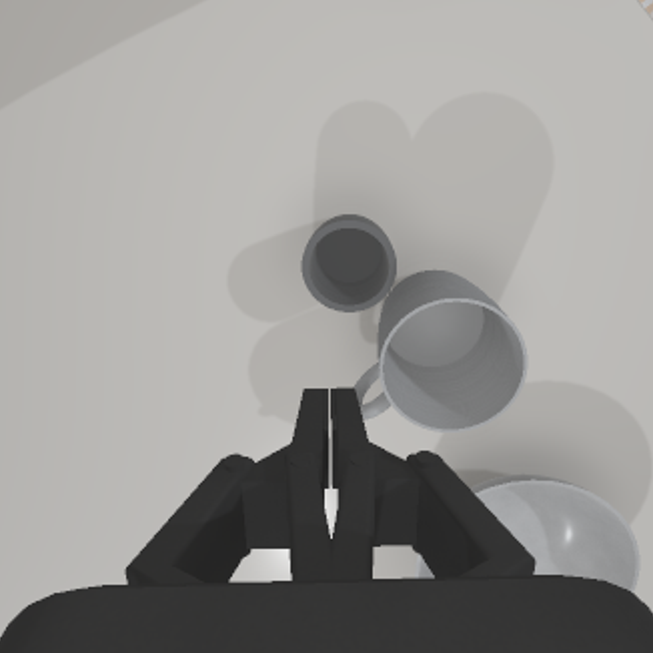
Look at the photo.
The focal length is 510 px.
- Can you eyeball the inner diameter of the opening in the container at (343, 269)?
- ~2.0 inches
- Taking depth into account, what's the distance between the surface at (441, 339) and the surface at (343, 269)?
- ~3.7 inches
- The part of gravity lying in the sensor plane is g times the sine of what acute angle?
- ~22°
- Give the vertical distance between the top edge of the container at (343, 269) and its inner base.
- ~1.7 inches
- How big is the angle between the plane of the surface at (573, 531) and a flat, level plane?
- ~35°
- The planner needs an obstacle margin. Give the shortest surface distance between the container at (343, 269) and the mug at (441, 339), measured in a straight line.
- ~0.4 inches
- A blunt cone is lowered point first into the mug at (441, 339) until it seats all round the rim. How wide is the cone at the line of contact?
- ~3.3 inches
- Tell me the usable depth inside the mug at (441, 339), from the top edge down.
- ~3.1 inches
